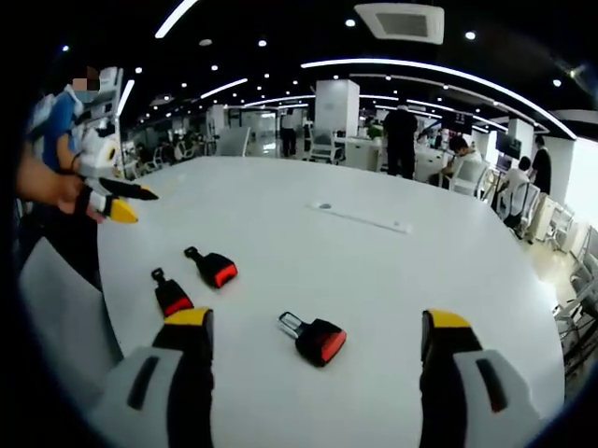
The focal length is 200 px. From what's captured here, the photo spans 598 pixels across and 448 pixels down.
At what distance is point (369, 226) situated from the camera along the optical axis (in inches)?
18.91

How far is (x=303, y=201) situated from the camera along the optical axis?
61.5 cm

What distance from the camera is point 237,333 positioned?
222 mm

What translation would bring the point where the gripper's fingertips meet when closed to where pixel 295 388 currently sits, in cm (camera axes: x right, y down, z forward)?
(-1.6, 11.8, 3.5)

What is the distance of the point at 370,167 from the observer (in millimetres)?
2926

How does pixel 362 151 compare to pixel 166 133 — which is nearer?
pixel 362 151

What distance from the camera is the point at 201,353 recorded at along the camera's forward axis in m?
0.063

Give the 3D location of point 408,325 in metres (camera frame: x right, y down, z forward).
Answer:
(0.147, 0.145, 0.230)

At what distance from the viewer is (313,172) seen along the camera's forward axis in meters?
0.947

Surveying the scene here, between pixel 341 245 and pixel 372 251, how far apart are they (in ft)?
0.219

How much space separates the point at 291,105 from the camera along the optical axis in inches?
207.40

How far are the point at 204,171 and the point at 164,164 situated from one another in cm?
332.6

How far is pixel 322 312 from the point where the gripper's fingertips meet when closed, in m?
0.151

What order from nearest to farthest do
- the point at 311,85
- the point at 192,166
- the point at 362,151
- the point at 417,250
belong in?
the point at 417,250
the point at 192,166
the point at 362,151
the point at 311,85

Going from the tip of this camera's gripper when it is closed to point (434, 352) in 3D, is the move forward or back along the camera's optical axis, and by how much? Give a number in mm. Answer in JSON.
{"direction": "back", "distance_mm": 67}

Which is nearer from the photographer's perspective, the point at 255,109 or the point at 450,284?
the point at 450,284

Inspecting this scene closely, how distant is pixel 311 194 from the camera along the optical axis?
0.668 m

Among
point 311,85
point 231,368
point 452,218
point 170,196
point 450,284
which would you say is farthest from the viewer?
point 311,85

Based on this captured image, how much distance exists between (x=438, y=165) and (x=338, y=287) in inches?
110.37

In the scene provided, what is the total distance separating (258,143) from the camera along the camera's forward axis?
498.9cm

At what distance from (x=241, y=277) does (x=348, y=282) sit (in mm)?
181

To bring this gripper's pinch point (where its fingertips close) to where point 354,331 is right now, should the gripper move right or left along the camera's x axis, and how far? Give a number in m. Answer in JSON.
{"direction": "right", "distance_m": 0.060}

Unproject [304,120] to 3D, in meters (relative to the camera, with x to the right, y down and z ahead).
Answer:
(-0.078, -3.023, 5.146)

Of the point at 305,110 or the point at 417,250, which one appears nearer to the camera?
the point at 417,250

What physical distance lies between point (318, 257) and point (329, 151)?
3.028 meters

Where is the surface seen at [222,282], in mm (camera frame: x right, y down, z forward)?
(-136, 93, 291)

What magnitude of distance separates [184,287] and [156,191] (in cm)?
76.5
